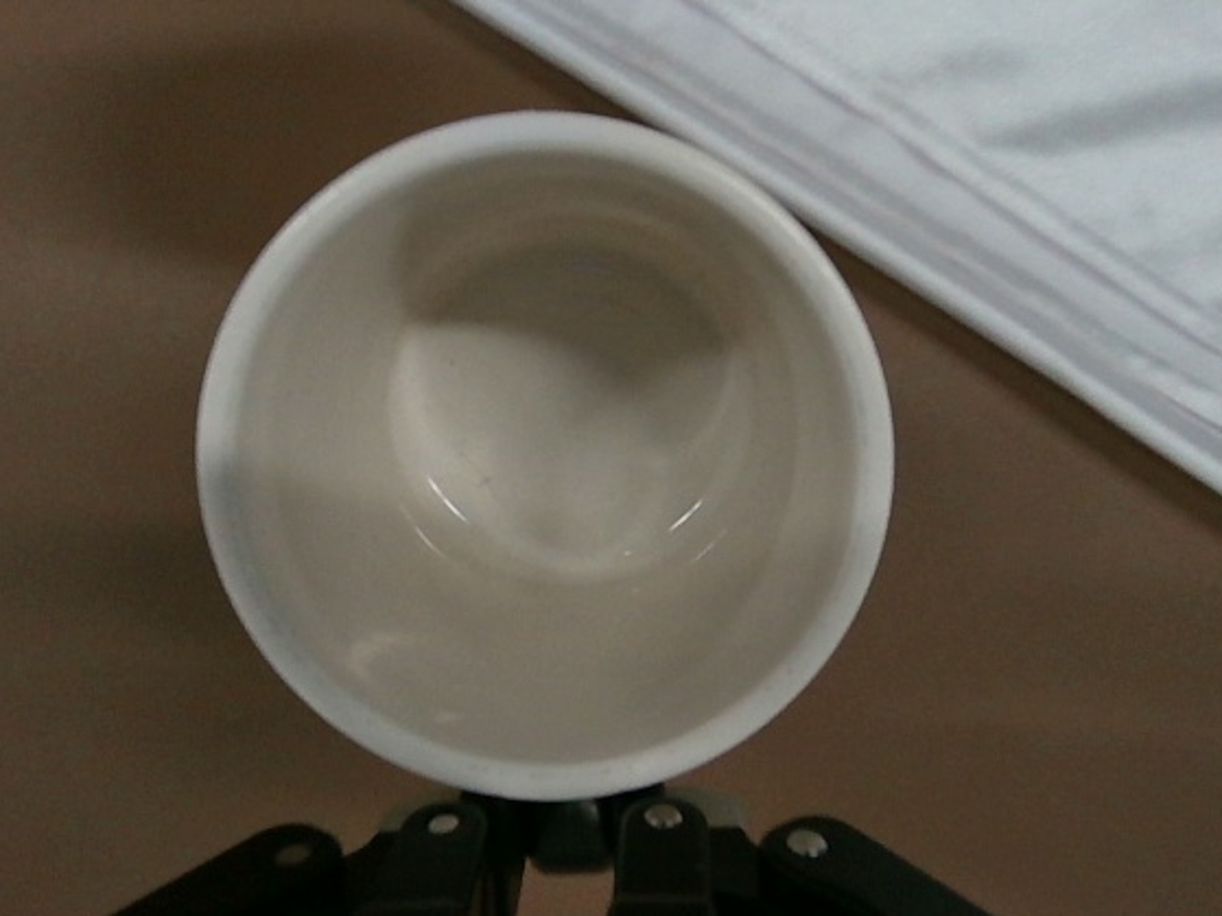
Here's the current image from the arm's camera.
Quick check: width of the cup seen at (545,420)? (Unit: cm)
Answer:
9.7 cm
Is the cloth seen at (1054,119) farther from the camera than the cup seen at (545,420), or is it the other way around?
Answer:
The cloth
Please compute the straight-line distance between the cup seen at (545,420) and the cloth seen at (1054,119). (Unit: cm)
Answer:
18.1 cm
